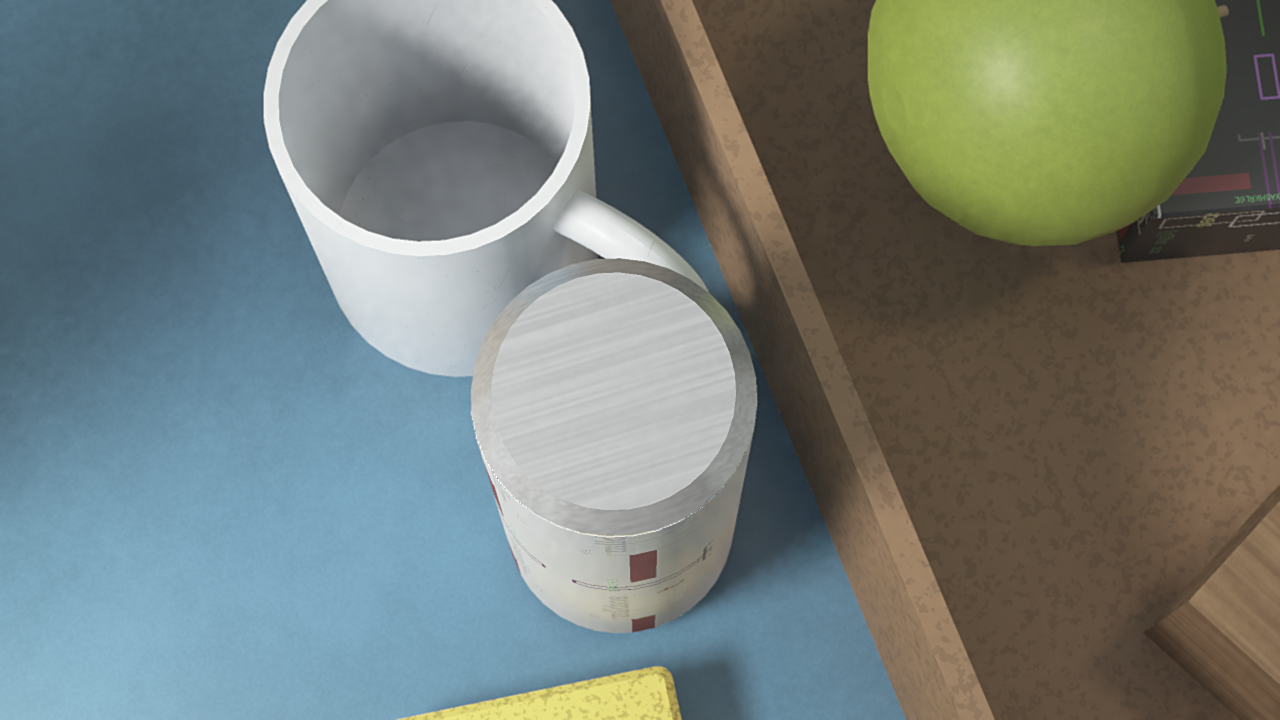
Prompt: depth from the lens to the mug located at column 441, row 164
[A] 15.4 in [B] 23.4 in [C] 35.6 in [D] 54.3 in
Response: [B] 23.4 in

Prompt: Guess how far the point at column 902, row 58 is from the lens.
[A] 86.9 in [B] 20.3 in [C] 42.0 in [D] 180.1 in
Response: [B] 20.3 in

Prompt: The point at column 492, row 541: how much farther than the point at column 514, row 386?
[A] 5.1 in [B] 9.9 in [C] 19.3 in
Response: [A] 5.1 in

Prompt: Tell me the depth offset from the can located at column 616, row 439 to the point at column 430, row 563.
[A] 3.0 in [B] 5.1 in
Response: [B] 5.1 in

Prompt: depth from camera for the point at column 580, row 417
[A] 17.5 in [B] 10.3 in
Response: [A] 17.5 in

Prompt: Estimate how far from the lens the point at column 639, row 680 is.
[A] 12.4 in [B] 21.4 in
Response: [B] 21.4 in

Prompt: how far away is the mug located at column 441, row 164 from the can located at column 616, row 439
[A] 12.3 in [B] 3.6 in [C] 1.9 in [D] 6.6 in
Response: [D] 6.6 in

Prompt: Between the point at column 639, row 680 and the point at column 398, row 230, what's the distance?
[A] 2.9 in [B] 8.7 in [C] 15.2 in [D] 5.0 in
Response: [D] 5.0 in

